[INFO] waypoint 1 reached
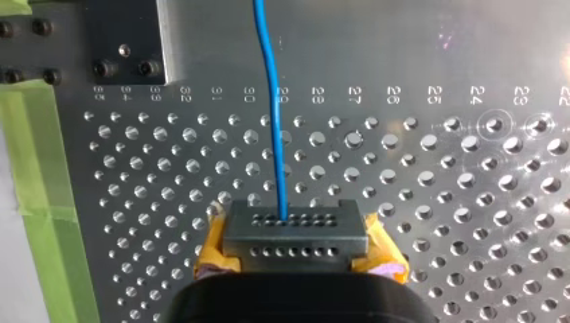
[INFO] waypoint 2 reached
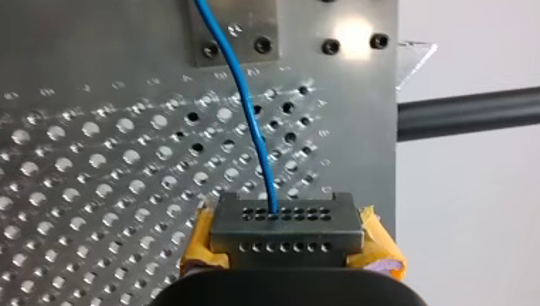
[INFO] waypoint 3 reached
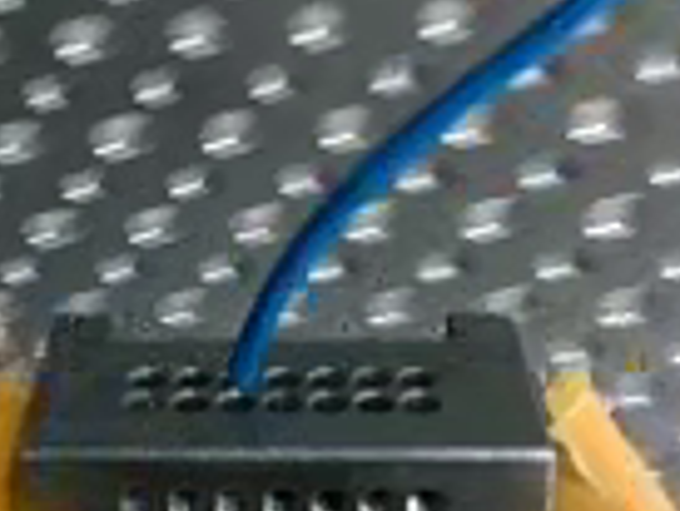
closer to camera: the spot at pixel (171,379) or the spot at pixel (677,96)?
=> spot at pixel (171,379)
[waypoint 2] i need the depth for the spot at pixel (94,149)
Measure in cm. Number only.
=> 26.3
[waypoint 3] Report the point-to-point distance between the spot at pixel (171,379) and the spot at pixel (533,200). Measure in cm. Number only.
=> 13.5
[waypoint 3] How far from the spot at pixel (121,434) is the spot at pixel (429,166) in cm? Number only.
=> 13.6
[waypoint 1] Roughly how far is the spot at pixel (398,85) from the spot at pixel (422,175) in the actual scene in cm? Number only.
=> 5.1
